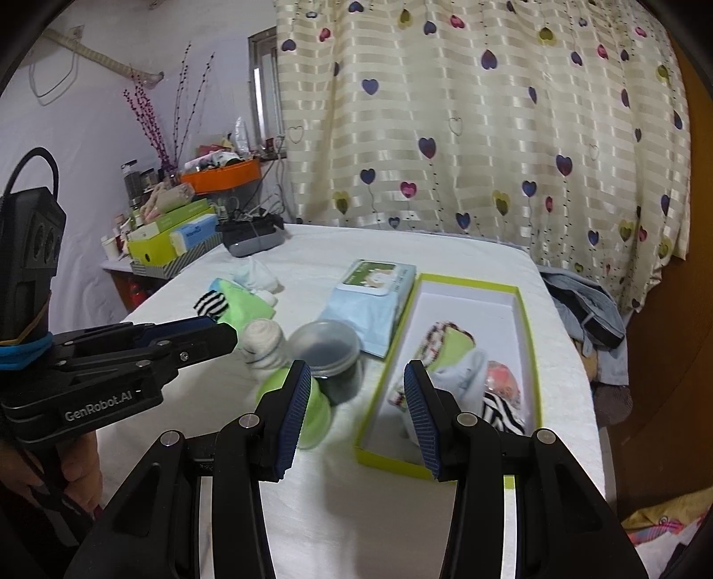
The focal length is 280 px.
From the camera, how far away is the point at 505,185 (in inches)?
25.14

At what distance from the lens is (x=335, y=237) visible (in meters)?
0.626

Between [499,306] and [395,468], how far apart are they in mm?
281

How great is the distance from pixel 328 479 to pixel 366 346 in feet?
0.456

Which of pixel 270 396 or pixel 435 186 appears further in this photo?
pixel 435 186

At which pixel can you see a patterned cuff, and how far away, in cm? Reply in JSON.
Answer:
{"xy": [433, 343], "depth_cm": 25.7}

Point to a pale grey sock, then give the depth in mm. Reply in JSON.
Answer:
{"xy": [468, 374], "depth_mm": 172}

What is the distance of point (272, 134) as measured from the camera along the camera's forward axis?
875 millimetres

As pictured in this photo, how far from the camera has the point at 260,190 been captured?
0.945 m

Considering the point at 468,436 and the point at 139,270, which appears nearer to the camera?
the point at 468,436

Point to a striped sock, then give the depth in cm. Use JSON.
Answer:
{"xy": [504, 414], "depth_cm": 19.2}

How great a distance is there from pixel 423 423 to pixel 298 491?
16.7cm

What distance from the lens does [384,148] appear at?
0.681 meters

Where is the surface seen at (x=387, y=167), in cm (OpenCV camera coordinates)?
(9.3, -36.9, 70.8)

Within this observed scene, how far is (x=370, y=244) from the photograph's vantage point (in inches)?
22.81

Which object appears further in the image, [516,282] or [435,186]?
[435,186]

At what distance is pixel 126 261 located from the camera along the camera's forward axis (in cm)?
75.4

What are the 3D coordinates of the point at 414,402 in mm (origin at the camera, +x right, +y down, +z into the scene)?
(23, 41, 101)

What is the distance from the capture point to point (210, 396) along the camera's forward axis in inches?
10.60

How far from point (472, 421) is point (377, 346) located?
20.5 cm
